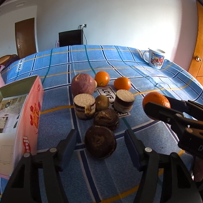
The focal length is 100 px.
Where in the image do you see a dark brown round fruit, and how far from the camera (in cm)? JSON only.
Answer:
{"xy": [100, 141], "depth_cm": 9.8}

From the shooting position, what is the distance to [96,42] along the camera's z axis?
1.38 meters

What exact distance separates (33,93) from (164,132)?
236mm

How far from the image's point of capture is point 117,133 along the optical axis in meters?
0.13

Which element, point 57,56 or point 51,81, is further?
point 57,56

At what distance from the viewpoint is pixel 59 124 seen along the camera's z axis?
0.14m

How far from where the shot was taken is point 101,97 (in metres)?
0.16

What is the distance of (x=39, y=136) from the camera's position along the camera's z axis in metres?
0.12

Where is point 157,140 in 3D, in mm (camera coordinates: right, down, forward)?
(88, 60, 122)

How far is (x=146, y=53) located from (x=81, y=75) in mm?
455

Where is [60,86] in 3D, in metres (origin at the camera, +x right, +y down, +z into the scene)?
(-0.099, -0.037, 0.215)

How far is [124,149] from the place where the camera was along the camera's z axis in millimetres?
112

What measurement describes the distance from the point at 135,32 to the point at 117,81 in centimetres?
120.4

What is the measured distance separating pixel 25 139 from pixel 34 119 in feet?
0.16

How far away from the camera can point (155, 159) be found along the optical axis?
5.5 centimetres

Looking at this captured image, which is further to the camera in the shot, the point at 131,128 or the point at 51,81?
the point at 51,81

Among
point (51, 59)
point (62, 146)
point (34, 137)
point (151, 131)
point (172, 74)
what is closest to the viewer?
point (62, 146)

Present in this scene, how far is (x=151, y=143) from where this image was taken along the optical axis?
11.8 cm
